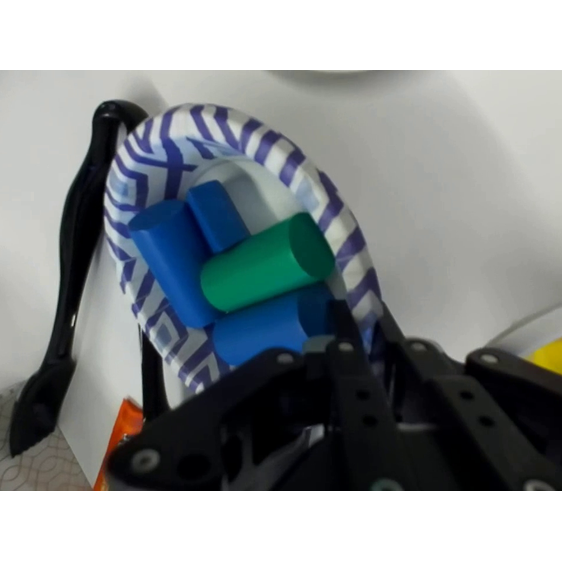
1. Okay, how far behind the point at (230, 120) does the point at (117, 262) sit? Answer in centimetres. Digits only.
7.5
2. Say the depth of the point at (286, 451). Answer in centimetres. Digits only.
12.0
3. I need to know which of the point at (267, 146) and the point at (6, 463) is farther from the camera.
point at (6, 463)
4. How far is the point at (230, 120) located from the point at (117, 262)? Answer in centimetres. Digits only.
11.3
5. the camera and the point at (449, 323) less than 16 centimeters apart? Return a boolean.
false
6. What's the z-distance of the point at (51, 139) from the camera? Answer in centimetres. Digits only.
27.3
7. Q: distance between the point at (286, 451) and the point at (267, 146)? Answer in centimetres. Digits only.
9.9
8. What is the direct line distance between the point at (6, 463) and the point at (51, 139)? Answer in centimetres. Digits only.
23.7
